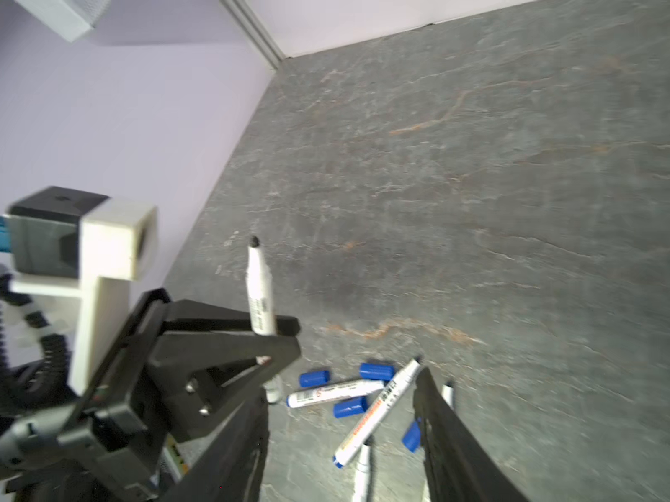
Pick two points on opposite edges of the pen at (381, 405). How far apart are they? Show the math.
Real span ≈ 12.2 cm
Edges: (335, 464), (418, 360)
Apparent span = √((418 − 335)² + (464 − 360)²) = 133 px
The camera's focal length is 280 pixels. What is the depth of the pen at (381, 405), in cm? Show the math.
Depth = focal length × real span ÷ apparent span = 280 × 12.2 ÷ 133 = 25.7 cm
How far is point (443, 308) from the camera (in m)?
0.282
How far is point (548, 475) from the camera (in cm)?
20.3
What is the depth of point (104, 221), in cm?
12.2
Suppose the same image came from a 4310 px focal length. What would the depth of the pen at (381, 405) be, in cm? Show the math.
Depth = focal length × real span ÷ apparent span = 4310 × 12.2 ÷ 133 = 395.4 cm
